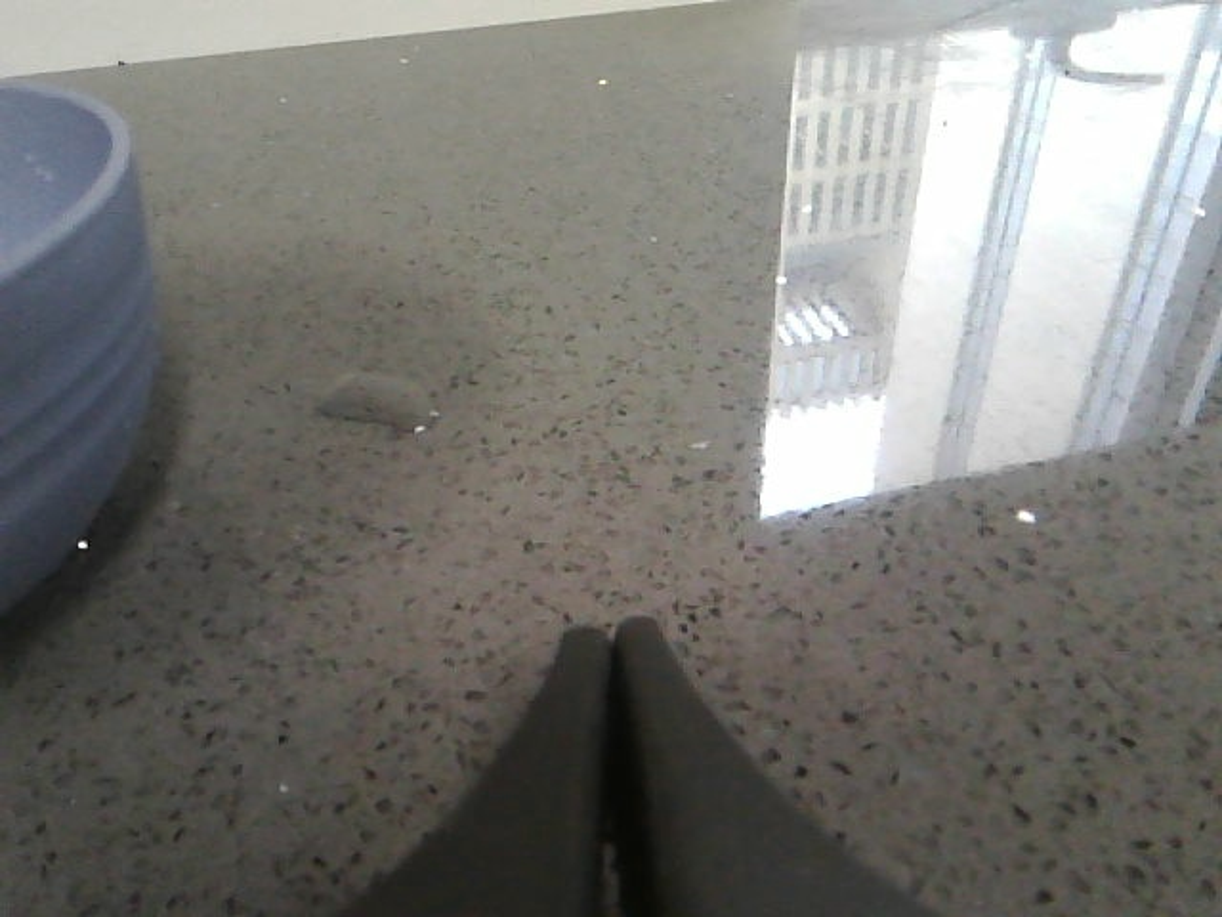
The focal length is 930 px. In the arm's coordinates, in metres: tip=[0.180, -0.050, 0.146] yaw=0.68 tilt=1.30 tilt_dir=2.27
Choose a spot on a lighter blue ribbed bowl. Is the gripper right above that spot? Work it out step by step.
Lighter blue ribbed bowl: pixel (58, 344)
Where the gripper would land: (640, 842)
Error right in the image ≈ -0.079 m
Error up in the image ≈ 0.044 m
Image right, in the arm's axes = (cos(yaw), sin(yaw)) = (cos(0.68), sin(0.68)) = (0.778, 0.629)
Image up, in the arm's axes = (-sin(yaw), cos(yaw)) = (-0.629, 0.778)
Move = error right × image right + error up × image up = -0.079 × (0.778, 0.629) + 0.044 × (-0.629, 0.778) = (-0.089, -0.015) m
Goal = tip + move = (0.180, -0.050) + (-0.089, -0.015) = (0.091, -0.065) m
Distance to move = √((-0.089)² + (-0.015)²) = 0.090 m
Lined up (within 0.02 m)? 0.090 ≥ 0.02, so no
